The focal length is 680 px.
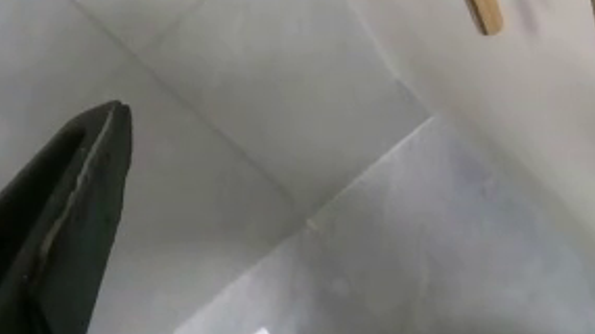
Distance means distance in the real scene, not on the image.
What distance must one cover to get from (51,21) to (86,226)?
21.87 inches

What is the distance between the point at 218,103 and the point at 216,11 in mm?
116

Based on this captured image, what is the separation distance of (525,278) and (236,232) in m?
0.364

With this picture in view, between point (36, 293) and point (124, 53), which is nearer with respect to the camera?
point (36, 293)

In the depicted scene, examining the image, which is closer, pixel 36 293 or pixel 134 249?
pixel 36 293

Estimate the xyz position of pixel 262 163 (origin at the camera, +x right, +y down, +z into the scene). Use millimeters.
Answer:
(-42, -5, 833)

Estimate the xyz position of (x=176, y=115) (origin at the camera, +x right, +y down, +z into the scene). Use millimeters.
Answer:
(-126, -55, 724)

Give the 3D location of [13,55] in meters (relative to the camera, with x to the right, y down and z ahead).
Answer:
(-0.250, -0.100, 0.615)

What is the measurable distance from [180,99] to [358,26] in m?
0.214

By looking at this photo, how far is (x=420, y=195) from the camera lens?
0.866 metres

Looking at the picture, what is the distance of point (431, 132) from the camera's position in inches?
35.00

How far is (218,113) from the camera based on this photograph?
0.750 m

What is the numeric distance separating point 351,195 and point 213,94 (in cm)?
27.7

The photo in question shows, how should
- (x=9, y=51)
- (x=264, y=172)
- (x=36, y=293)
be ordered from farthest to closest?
(x=264, y=172)
(x=9, y=51)
(x=36, y=293)

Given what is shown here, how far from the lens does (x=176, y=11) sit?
641 mm

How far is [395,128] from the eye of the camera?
2.947ft

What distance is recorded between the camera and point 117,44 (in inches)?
25.38

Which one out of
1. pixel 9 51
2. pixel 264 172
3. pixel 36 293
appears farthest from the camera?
pixel 264 172

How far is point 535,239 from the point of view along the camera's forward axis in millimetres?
757

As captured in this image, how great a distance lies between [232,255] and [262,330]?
4.26 inches

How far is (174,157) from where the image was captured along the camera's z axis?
0.766 metres

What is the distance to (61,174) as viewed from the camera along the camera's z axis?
0.102 metres
